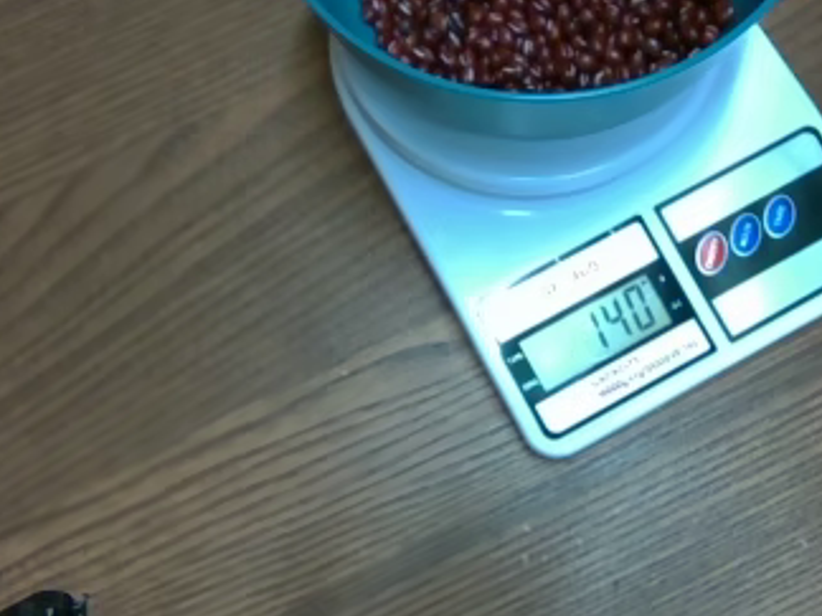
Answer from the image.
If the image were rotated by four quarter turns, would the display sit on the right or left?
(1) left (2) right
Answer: (2)
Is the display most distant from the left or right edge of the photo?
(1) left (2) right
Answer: (1)
